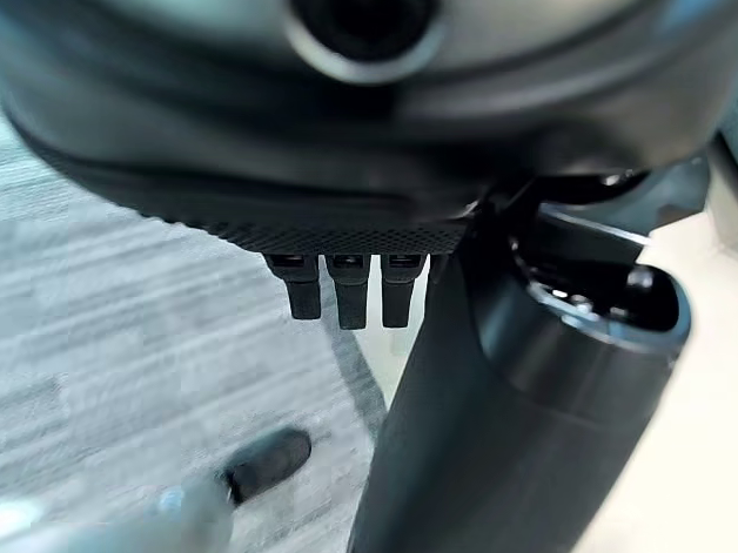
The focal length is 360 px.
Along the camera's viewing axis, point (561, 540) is 0.071 metres out.
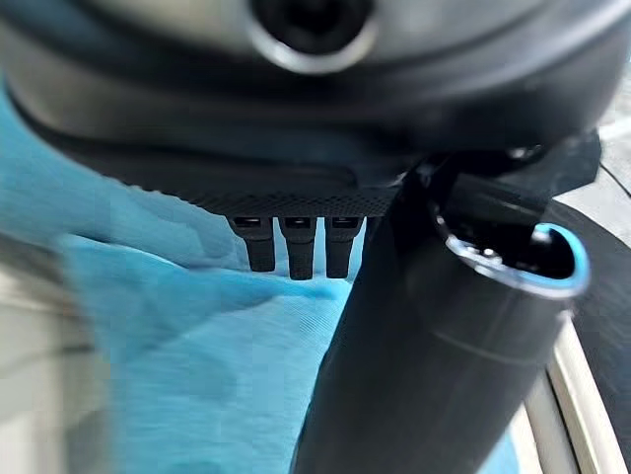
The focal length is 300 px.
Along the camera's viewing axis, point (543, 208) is 0.065 metres out.
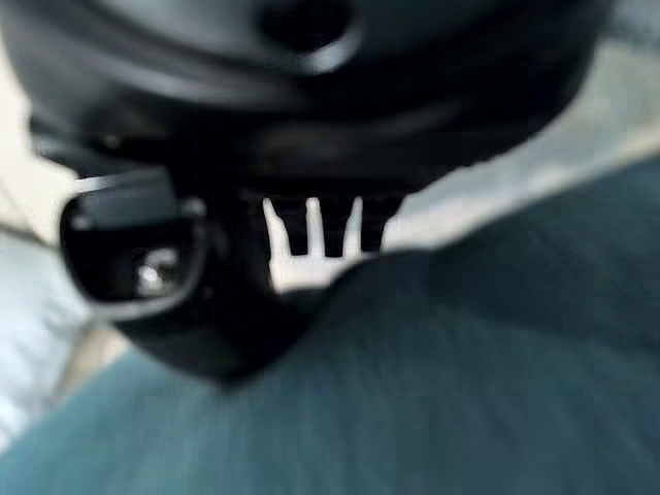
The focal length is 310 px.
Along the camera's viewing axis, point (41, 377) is 0.537 metres out.
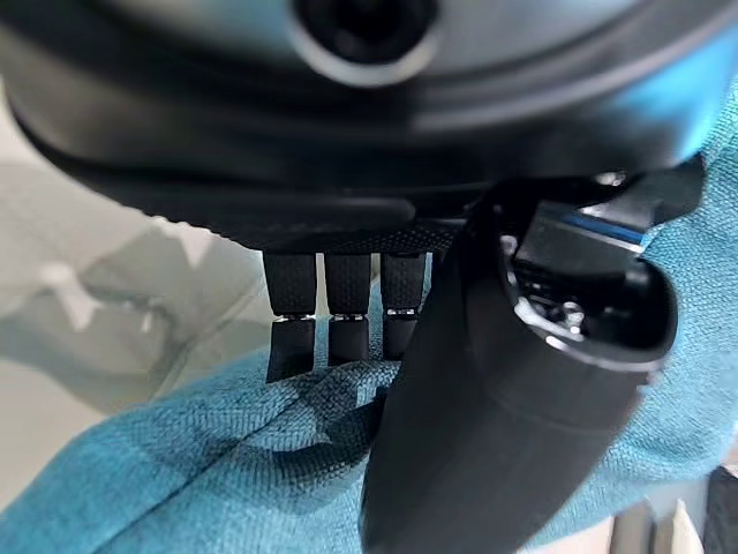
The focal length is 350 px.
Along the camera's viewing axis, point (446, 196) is 0.065 metres out.
